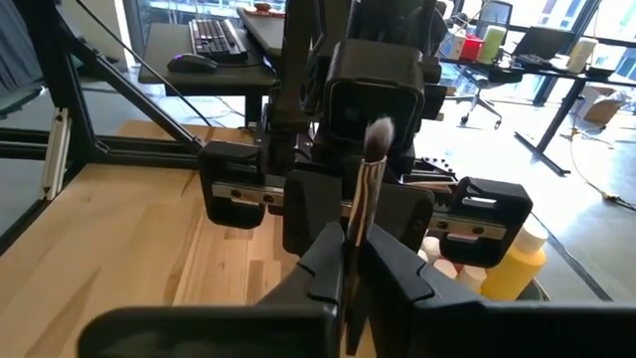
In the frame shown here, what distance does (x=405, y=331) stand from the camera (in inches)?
2.39

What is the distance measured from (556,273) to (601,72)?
152.5 cm

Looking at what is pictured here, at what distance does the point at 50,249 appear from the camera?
1.416 feet

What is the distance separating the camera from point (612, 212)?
2.333 meters

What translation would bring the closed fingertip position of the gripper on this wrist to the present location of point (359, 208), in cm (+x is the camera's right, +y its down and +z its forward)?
(-0.1, -1.0, -1.6)

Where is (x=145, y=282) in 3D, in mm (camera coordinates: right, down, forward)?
(-231, 133, 413)

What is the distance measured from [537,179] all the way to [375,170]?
3026mm

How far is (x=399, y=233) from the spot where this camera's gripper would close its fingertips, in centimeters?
5.9

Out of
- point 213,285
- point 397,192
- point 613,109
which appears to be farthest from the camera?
point 613,109

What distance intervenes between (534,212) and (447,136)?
3.534 ft

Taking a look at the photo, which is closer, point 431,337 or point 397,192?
point 431,337

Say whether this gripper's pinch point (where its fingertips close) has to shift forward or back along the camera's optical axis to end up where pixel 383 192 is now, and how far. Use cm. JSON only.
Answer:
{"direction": "forward", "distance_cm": 5.5}

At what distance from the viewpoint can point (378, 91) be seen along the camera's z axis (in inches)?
6.31

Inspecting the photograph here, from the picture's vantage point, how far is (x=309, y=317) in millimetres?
35

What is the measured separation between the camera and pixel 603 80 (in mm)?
2275

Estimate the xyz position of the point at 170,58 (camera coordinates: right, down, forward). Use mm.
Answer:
(-439, -344, 911)

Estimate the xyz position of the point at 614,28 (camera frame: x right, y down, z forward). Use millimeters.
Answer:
(3133, -1633, 3462)

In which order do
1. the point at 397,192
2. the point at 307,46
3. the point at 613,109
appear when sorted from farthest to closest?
the point at 613,109 > the point at 307,46 > the point at 397,192

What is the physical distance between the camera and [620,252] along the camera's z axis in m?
1.981

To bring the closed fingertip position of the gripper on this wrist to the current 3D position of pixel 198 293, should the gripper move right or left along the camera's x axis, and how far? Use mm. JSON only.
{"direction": "left", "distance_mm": 172}

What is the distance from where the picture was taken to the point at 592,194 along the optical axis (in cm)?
251.2

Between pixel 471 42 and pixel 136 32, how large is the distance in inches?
123.83

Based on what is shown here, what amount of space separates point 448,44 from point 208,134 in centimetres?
197.7

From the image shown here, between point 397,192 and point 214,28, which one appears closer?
point 397,192

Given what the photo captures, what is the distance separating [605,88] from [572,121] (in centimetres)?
53.5

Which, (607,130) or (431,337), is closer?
(431,337)

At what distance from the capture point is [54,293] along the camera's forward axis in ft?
1.256
